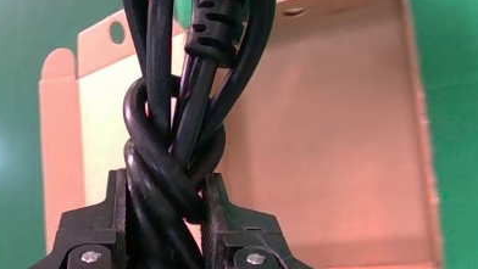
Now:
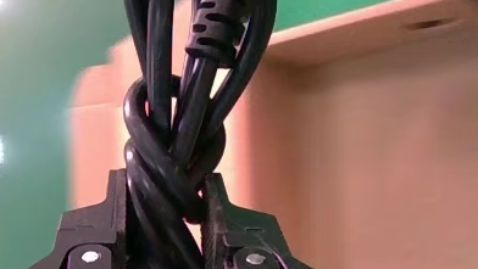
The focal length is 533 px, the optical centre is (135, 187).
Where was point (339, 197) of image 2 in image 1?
[243, 133]
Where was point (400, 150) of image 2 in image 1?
[279, 100]
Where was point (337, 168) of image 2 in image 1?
[241, 115]
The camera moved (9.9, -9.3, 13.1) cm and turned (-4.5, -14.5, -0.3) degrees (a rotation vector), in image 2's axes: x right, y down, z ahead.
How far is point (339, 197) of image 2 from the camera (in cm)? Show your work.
Same point in image 1: (243, 133)
Lens distortion: small
Corrected for the turn = (243, 133) rotated by (4.5, 14.5, 0.3) degrees = (397, 84)
Shift in y = 84 - 197 = -113 px
Pixels from centre = 84 - 187 = -103 px
Depth = (focal length · move down - pixels from centre · move ahead) / shift = (533 · (-9.3) - (-103) · 13.1) / (-113) = (-4956.9 - (-1349.3)) / (-113) = -3607.6 / (-113) = 31.9 cm
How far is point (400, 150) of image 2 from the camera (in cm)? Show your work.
Same point in image 1: (279, 100)
Lens distortion: small
Corrected for the turn = (279, 100) rotated by (4.5, 14.5, 0.3) degrees = (443, 45)
Shift in y = 45 - 150 = -105 px
Pixels from centre = 45 - 187 = -142 px
Depth = (focal length · move down - pixels from centre · move ahead) / shift = (533 · (-9.3) - (-142) · 13.1) / (-105) = (-4956.9 - (-1860.2)) / (-105) = -3096.7 / (-105) = 29.5 cm
